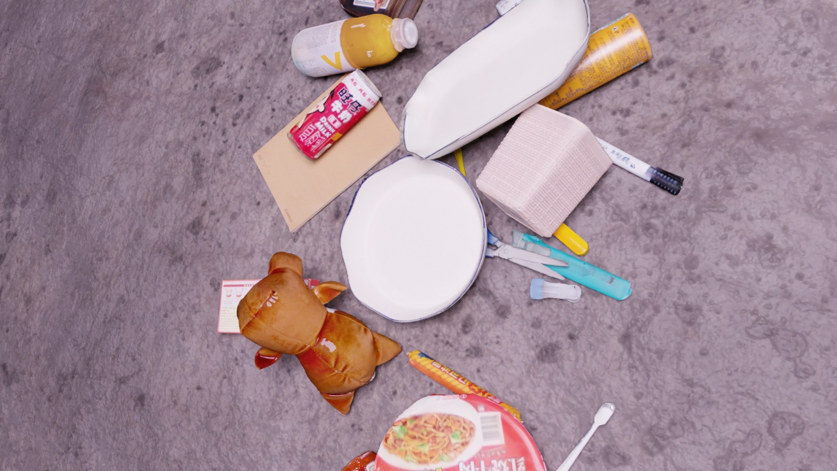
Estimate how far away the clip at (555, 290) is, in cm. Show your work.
Opposite edges: (529, 288), (581, 292)
Physical size parallel to the image plane ≈ 5.9 cm
Apparent size = √((581 − 529)² + (292 − 288)²) = 52 px
Focal length ≈ 600 px
Distance from the camera = focal length × physical size / apparent size = 600 × 5.9 / 52 = 68.1 cm
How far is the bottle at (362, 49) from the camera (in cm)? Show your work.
Opposite edges: (291, 57), (418, 32)
Physical size parallel to the image plane ≈ 17.6 cm
Apparent size = √((418 − 291)² + (57 − 32)²) = 129 px
Distance from the camera = focal length × physical size / apparent size = 600 × 17.6 / 129 = 81.9 cm
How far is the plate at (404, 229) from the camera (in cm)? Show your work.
Opposite edges: (413, 156), (413, 322)
Physical size parallel to the image plane ≈ 20.5 cm
Apparent size = 322 − 156 = 166 px
Distance from the camera = focal length × physical size / apparent size = 600 × 20.5 / 166 = 74.1 cm
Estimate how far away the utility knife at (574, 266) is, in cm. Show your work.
Opposite edges: (512, 238), (630, 295)
Physical size parallel to the image plane ≈ 14.9 cm
Apparent size = √((630 − 512)² + (295 − 238)²) = 131 px
Distance from the camera = focal length × physical size / apparent size = 600 × 14.9 / 131 = 68.2 cm
